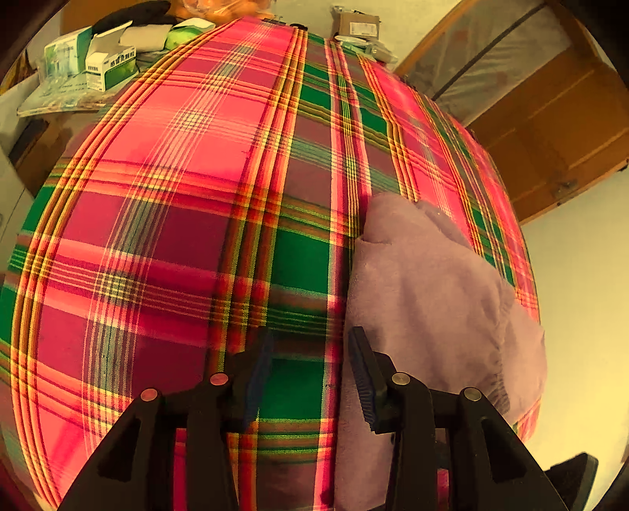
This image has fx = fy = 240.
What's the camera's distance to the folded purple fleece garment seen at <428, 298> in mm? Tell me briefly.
Roughly 153 millimetres from the viewpoint.
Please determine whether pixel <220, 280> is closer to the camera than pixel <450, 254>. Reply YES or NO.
YES.
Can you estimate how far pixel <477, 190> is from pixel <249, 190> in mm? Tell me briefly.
Estimated: 386 millimetres.
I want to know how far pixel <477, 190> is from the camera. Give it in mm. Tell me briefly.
336 millimetres, roughly.
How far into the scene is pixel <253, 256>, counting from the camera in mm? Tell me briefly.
139 millimetres from the camera.
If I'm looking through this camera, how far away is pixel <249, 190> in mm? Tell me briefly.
Close to 150 millimetres.
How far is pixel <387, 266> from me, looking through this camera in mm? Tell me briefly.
145 millimetres, roughly.
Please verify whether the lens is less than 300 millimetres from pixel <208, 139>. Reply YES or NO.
YES.
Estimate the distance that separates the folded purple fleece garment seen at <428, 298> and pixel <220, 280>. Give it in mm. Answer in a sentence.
My estimate is 133 millimetres.
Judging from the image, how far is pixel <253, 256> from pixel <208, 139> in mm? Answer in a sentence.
They're about 99 millimetres apart.
